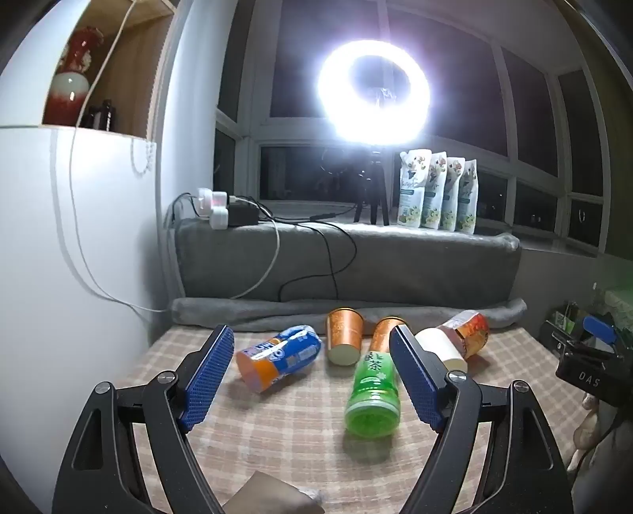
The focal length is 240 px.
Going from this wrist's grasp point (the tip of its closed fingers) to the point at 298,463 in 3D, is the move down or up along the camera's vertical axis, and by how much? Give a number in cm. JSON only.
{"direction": "down", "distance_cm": 18.5}

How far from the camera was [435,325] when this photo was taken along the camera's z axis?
450 millimetres

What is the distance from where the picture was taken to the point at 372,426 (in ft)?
0.743

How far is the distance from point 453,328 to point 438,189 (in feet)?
1.409

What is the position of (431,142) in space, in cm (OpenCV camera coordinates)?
(64.5, -65.5, 108.9)

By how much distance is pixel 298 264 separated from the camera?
482 mm

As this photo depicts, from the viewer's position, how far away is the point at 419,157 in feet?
1.923

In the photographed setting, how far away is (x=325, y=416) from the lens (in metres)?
0.273

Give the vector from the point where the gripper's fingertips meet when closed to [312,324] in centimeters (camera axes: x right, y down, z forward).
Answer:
(0.1, 8.2, 32.3)

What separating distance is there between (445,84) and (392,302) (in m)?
1.388

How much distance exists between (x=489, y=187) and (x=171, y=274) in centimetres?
165.6

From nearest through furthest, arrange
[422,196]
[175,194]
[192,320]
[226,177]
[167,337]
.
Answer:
[167,337] → [192,320] → [175,194] → [422,196] → [226,177]

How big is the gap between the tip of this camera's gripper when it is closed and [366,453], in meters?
0.212

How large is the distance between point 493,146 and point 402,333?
166.3 cm

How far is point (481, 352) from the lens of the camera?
0.379 m

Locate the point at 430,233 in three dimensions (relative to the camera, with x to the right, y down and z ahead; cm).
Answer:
(25.3, -6.3, 47.5)

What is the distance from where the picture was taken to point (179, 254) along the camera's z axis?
18.80 inches

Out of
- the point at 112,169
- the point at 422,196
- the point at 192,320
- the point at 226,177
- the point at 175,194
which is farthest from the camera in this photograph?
the point at 226,177

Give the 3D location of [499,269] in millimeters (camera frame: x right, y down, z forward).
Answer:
(468, 16, 477)

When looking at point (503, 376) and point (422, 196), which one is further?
point (422, 196)

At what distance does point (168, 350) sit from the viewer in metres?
0.369

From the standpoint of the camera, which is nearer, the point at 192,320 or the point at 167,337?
the point at 167,337

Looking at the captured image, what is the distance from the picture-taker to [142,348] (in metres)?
0.400

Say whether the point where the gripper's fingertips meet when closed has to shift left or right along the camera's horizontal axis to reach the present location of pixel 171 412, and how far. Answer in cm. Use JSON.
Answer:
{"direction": "left", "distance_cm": 4.4}

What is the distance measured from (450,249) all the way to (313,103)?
1.028m

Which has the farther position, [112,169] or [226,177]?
[226,177]

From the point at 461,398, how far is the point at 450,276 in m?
0.502
